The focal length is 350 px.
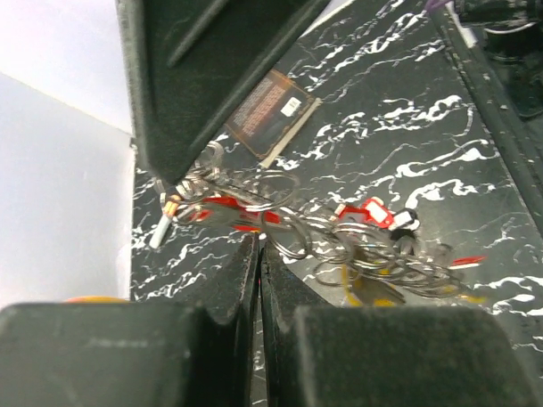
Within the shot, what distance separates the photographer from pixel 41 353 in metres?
0.030

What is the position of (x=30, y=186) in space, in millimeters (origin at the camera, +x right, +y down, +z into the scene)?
(-474, -33, 668)

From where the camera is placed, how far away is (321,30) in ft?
2.026

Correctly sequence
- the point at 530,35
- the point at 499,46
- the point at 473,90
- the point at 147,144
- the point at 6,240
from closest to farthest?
the point at 147,144
the point at 530,35
the point at 499,46
the point at 473,90
the point at 6,240

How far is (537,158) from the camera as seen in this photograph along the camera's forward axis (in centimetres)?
37.6

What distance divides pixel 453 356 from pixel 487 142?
1.480 feet

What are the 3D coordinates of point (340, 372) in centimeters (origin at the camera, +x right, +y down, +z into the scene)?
(0.6, 1.5, 3.0)

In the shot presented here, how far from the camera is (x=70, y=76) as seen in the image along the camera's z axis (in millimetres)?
718

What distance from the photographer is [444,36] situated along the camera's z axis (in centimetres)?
47.7

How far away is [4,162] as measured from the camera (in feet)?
2.105

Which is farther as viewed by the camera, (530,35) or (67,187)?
(67,187)

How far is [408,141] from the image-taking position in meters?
0.464

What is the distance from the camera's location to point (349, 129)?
52.4 cm

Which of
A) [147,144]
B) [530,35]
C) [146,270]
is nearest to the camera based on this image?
[147,144]

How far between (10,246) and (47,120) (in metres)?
0.290

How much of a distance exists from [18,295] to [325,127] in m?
0.598

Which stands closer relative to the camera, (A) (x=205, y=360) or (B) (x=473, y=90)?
(A) (x=205, y=360)

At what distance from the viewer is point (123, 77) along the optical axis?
0.737 m

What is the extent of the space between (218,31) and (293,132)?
0.479m

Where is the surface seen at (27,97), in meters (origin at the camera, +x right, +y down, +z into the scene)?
(-0.518, -0.225, 0.717)

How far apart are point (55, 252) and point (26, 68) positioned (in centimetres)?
38.1

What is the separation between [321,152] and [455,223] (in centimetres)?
21.7

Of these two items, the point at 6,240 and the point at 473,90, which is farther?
the point at 6,240
